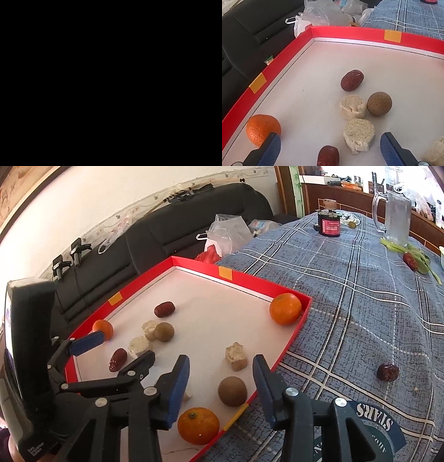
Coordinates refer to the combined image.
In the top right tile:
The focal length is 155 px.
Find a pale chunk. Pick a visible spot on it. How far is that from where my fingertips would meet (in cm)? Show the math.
Where the fingertips would meet: pixel (330, 133), depth ≈ 13.1 cm
Pale chunk: pixel (353, 107), depth ≈ 13.0 cm
Forward = object depth - fingertip depth = 13.0 - 13.1 = -0.1 cm
Right of the fingertips ≈ 2.0 cm
Down from the fingertips ≈ -2.3 cm
Straight-line distance = √(forward² + right² + down²) = √((-0.1)² + 2.0² + (-2.3)²) = 3.0 cm
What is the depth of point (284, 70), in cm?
20.3
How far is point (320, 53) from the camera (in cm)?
21.9
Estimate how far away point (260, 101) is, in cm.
17.5
